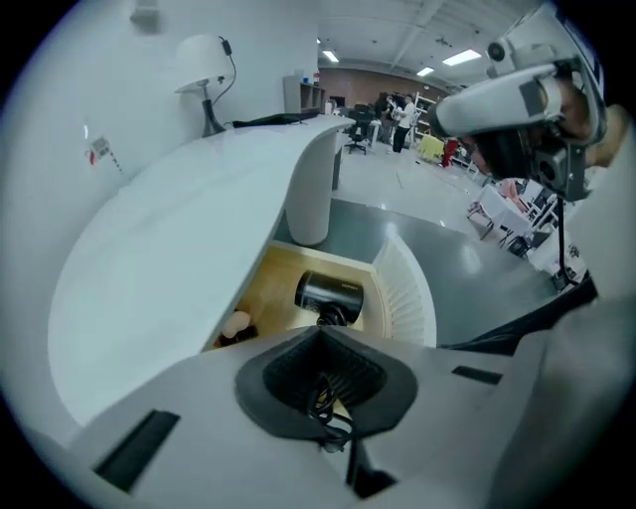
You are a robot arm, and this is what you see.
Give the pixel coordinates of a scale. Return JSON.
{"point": null}
